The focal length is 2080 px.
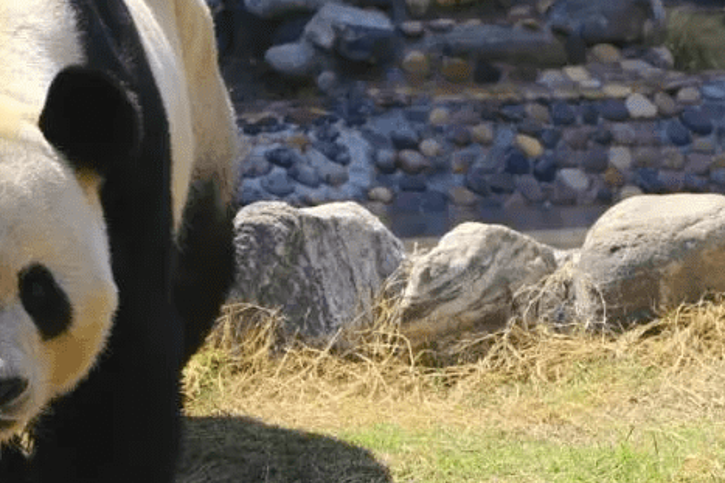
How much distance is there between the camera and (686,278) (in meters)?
7.12

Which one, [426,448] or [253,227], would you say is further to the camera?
[253,227]

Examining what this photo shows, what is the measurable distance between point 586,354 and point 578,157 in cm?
473

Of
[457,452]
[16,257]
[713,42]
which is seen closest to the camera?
[16,257]

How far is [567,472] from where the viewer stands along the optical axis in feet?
17.5

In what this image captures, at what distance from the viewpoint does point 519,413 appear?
248 inches

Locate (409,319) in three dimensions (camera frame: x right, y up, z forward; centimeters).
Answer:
(15, -26, 690)

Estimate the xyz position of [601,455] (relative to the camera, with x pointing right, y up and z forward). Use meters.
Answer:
(0.63, -0.56, 5.49)

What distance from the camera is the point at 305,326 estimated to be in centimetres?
690

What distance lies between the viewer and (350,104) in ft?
37.9

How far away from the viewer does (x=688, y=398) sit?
6375 millimetres

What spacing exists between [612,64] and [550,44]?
16.8 inches

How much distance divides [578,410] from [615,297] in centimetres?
86

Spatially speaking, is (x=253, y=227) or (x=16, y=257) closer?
(x=16, y=257)

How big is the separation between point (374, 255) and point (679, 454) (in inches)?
73.3

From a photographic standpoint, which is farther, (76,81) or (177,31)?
(177,31)

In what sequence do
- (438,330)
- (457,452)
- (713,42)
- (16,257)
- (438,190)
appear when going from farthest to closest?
(713,42), (438,190), (438,330), (457,452), (16,257)

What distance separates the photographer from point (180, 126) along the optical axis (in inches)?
207

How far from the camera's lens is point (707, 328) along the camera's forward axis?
695cm

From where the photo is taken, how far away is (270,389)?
6.62 meters

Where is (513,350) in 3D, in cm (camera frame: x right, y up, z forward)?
(49, -36, 685)

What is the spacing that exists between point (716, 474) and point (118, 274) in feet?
5.67

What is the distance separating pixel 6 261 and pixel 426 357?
3354mm
